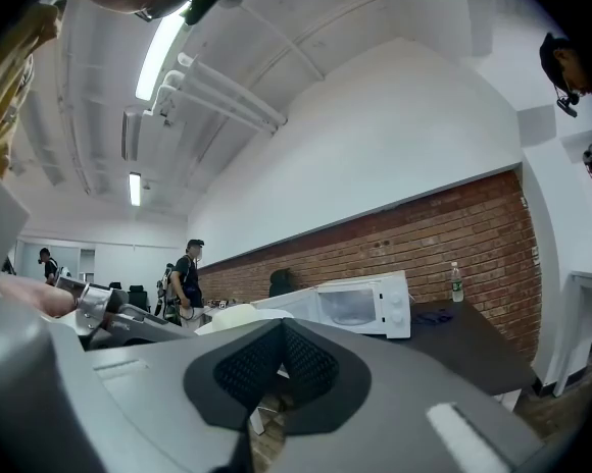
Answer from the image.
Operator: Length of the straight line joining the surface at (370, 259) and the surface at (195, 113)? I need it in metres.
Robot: 2.758 metres.
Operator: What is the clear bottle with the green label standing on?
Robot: It is standing on the dark tabletop.
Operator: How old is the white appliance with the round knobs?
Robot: The photo doesn't show how old it is, so I can't tell.
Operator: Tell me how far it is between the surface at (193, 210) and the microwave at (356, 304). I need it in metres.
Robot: 4.629 metres.
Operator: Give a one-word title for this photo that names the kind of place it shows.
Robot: Indoors
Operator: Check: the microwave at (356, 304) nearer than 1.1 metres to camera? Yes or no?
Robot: Yes.
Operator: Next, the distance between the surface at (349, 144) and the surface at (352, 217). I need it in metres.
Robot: 0.603 metres.
